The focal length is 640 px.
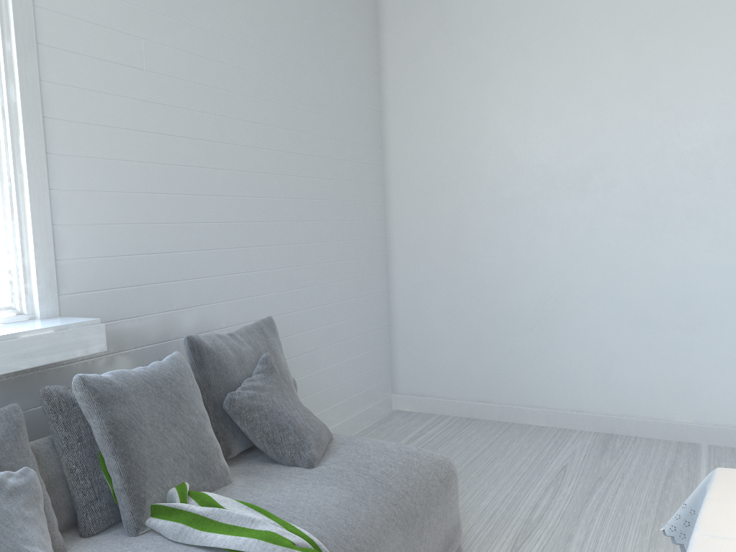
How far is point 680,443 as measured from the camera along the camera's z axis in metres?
4.32

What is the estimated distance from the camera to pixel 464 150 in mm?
4922

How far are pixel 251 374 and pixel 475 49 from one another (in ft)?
10.3

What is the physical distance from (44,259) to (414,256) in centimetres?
311

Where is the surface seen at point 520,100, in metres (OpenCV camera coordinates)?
(1.12, -1.38, 4.68)

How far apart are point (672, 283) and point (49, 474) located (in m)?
3.86

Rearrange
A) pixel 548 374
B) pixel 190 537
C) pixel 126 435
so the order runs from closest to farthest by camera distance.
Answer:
pixel 190 537 → pixel 126 435 → pixel 548 374

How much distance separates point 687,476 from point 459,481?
134 centimetres

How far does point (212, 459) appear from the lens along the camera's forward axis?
250 cm

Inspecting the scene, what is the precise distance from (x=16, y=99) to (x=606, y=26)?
12.1 ft

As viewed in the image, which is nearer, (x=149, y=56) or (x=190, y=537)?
(x=190, y=537)

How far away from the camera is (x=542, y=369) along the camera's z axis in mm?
4802

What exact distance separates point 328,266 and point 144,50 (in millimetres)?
1941

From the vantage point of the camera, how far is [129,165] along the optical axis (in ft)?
9.88

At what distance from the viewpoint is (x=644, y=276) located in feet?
14.4

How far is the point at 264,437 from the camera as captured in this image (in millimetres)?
2774

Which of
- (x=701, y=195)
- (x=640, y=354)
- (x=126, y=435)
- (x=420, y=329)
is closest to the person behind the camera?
(x=126, y=435)

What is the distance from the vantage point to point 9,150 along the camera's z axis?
2.53 m

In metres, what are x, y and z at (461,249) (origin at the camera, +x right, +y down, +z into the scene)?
(0.74, -0.30, 5.01)

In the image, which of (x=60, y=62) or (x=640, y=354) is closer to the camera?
(x=60, y=62)

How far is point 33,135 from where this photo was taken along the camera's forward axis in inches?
101

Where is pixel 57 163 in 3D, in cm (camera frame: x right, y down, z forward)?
(-131, -52, 268)

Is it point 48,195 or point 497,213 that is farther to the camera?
point 497,213
